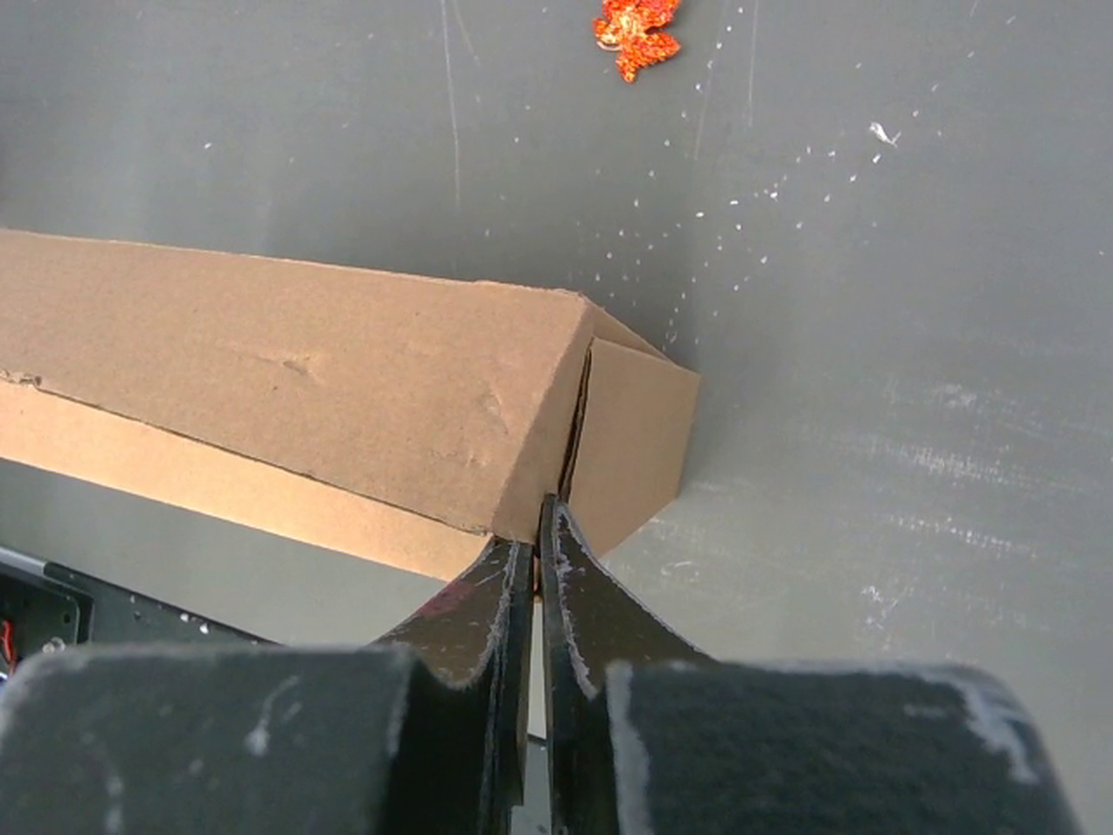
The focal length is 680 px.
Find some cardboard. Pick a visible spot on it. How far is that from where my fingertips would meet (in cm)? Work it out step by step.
Where the fingertips would meet: at (539, 516), depth ≈ 14.9 cm
Cardboard: at (388, 418), depth ≈ 14.6 cm
Forward = object depth - fingertip depth = 14.6 - 14.9 = -0.3 cm
Right of the fingertips ≈ -3.2 cm
Down from the fingertips ≈ -2.1 cm
Distance = √(forward² + right² + down²) = √((-0.3)² + (-3.2)² + (-2.1)²) = 3.8 cm
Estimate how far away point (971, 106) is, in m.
0.277
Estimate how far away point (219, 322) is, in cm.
17.7
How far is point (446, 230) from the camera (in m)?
0.356
